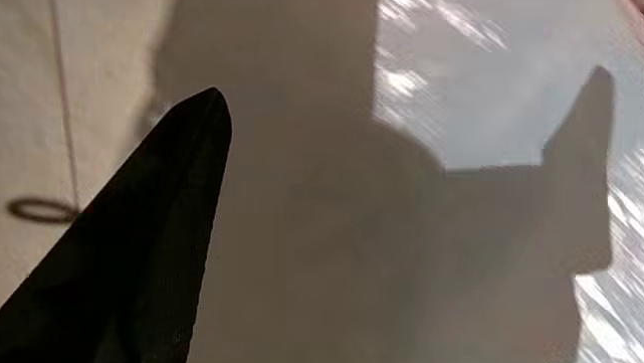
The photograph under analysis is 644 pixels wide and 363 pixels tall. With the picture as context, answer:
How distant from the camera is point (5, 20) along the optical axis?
17.56 inches

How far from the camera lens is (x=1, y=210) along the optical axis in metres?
0.474

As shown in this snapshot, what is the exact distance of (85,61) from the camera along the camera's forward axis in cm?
45.2

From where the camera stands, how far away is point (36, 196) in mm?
472

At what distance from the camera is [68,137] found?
18.27 inches

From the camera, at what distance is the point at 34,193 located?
0.472m

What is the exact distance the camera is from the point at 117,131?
463 mm

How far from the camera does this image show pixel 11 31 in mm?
447
